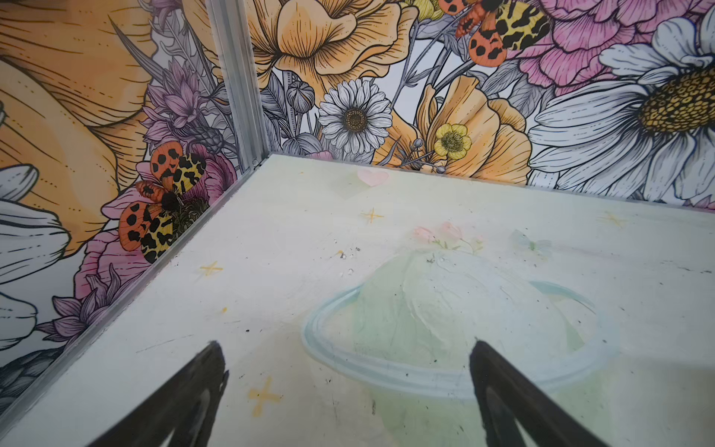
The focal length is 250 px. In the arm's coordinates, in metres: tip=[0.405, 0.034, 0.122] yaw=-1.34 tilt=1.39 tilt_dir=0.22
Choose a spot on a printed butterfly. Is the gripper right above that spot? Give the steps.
Printed butterfly: pixel (177, 170)
Where the gripper would land: below the image
Gap right in the image ≈ -0.228 m
Gap up in the image ≈ 0.266 m
Image right, in the arm's axes = (cos(yaw), sin(yaw)) = (cos(-1.34), sin(-1.34)) = (0.229, -0.973)
Image up, in the arm's axes = (-sin(yaw), cos(yaw)) = (0.973, 0.229)
Move = gap right · image right + gap up · image up = -0.228 · (0.229, -0.973) + 0.266 · (0.973, 0.229) = (0.207, 0.283) m
New position = tip + move = (0.405, 0.034) + (0.207, 0.283) = (0.612, 0.317) m
Length of the move = √(0.207² + 0.283²) = 0.351 m
Lined up (within 0.02 m)? 0.351 ≥ 0.02, so no
